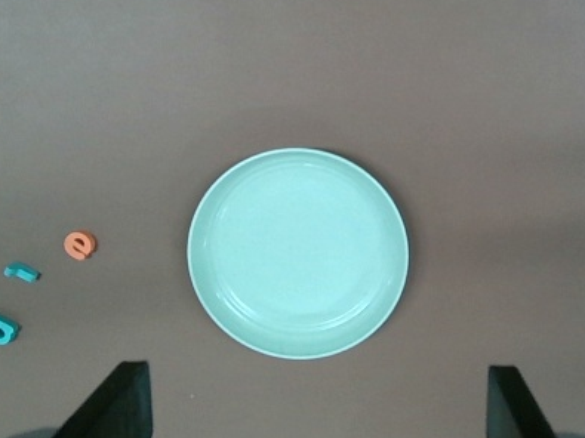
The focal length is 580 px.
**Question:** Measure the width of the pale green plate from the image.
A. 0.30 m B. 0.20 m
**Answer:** B.

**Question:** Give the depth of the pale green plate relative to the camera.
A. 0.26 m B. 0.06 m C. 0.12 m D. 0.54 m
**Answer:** D.

